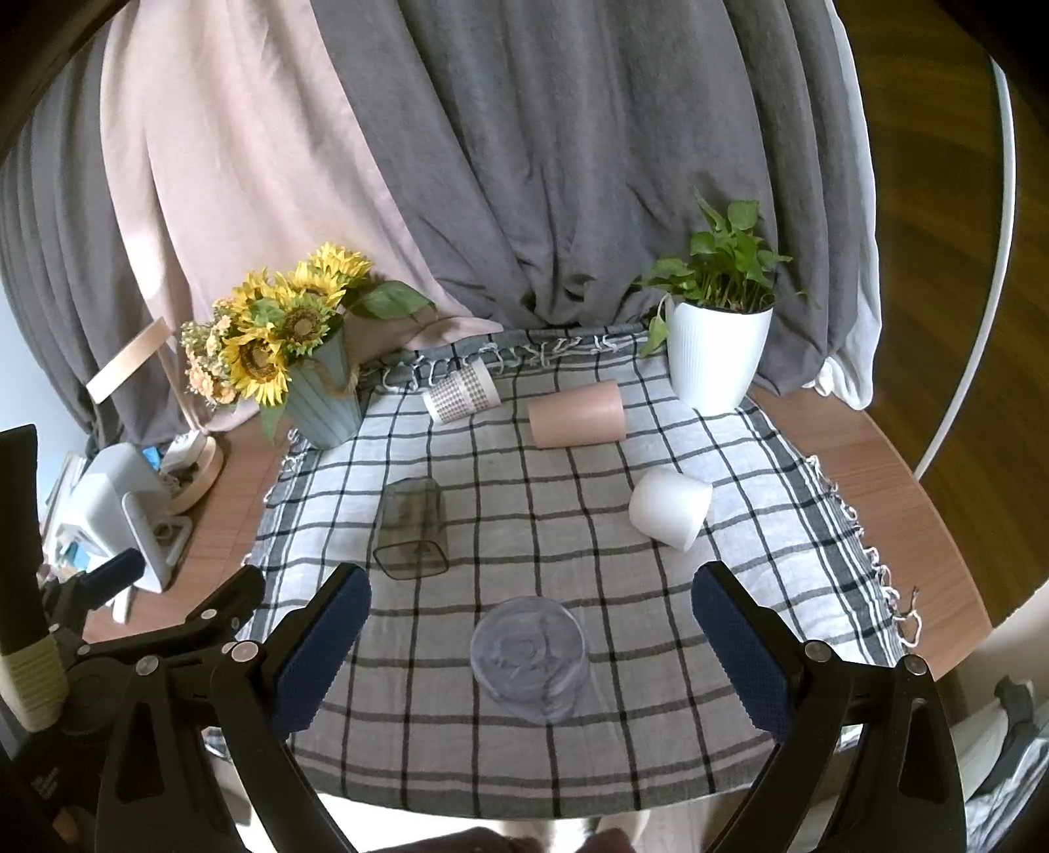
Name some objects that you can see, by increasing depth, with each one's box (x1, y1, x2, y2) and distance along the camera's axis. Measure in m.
- clear plastic cup: [470, 596, 589, 724]; 0.200 m
- checkered tablecloth: [247, 333, 901, 818]; 0.272 m
- white cup: [629, 467, 713, 552]; 0.339 m
- gray transparent cup: [372, 477, 448, 580]; 0.343 m
- yellow sunflower bouquet: [181, 243, 432, 425]; 0.355 m
- green potted plant: [635, 193, 792, 416]; 0.401 m
- white plant pot: [667, 300, 772, 416]; 0.437 m
- pink cup: [529, 381, 626, 449]; 0.449 m
- patterned paper cup: [423, 358, 502, 424]; 0.521 m

